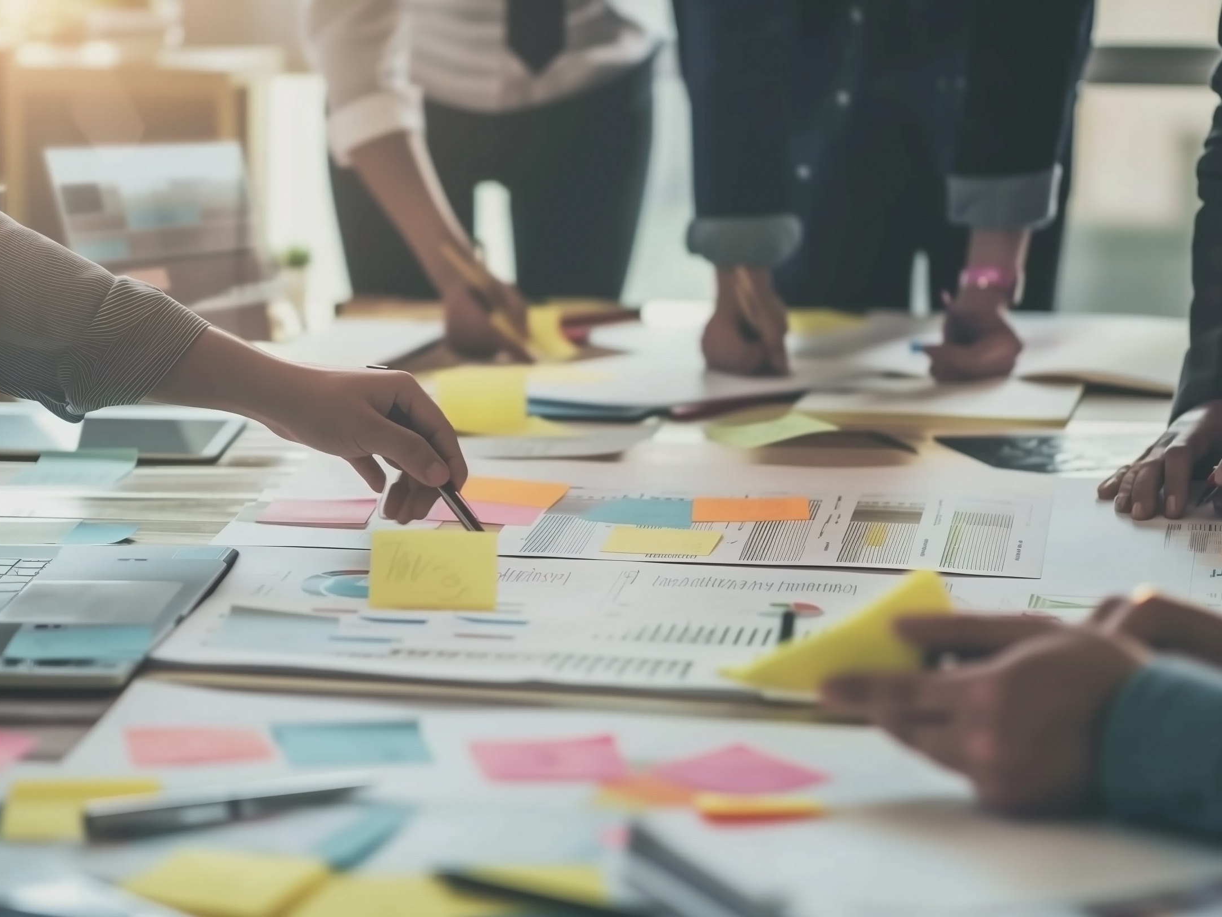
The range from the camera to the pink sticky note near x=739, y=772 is 0.989 m.
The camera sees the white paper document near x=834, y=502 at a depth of 1.365 m.
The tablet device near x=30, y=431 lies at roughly 1.546 m from the camera.
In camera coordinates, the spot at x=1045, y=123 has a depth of 1.718 m.
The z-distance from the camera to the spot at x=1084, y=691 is 0.939 m.
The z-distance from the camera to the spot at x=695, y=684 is 1.067 m.
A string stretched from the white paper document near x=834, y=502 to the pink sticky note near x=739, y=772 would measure 0.398 m.
